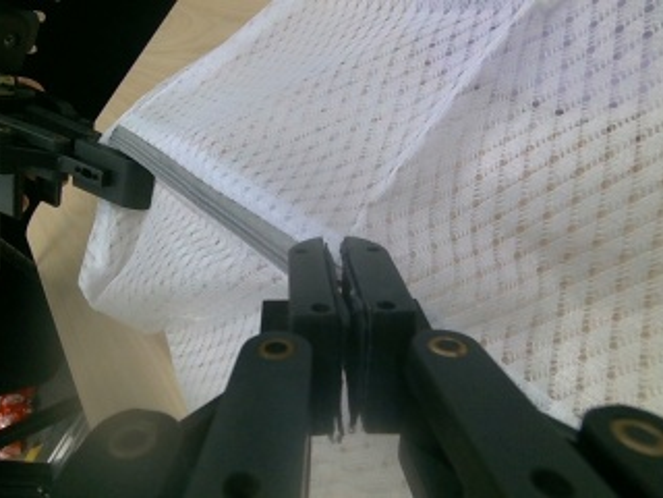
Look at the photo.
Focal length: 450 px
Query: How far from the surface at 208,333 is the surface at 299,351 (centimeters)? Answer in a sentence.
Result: The straight-line distance between the surface at 299,351 and the surface at 208,333 is 14.0 centimetres.
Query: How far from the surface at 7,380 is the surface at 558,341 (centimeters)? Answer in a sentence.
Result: The straight-line distance between the surface at 558,341 and the surface at 7,380 is 145.7 centimetres.
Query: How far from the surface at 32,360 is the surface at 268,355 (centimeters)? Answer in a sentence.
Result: The straight-line distance between the surface at 268,355 and the surface at 32,360 is 139.6 centimetres.
